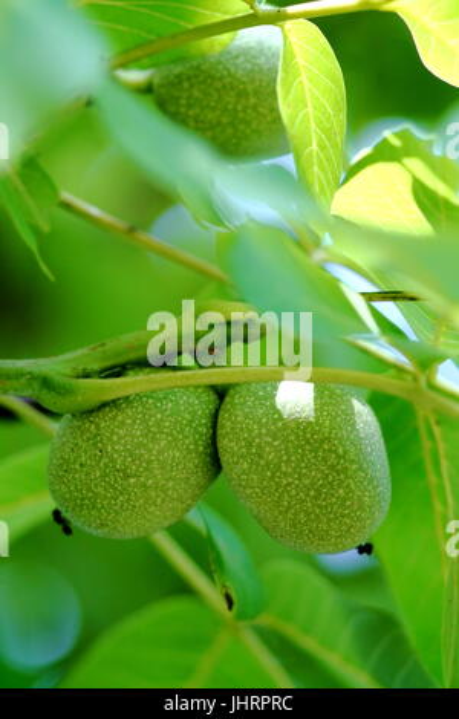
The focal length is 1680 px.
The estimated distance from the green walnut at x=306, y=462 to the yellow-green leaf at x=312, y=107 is 4 inches.
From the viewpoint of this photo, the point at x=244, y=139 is 21 inches away.
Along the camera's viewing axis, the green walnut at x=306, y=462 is 19 inches out.
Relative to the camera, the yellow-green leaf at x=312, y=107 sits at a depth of 18 inches.
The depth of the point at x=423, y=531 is 21 inches.
